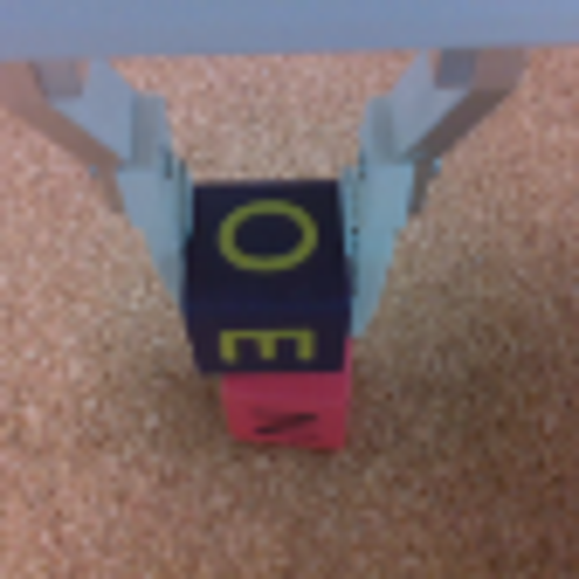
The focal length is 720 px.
far object point x=86, y=258 vs the tiny reddish-pink cube at x=279, y=410: point x=86, y=258
far object point x=451, y=444 vs point x=299, y=141: point x=299, y=141
far object point x=175, y=499 vs point x=513, y=99: point x=513, y=99
far object point x=354, y=58 vs point x=37, y=279: point x=354, y=58
the tiny reddish-pink cube at x=279, y=410 distance from point x=86, y=258 (millimetres): 100
dist point x=451, y=444 to point x=354, y=58 (millimetres): 179
point-to-point distance point x=299, y=141–point x=513, y=99 (millimetres): 92
Euclidean distance point x=37, y=279 to point x=175, y=499 (millimetres): 95
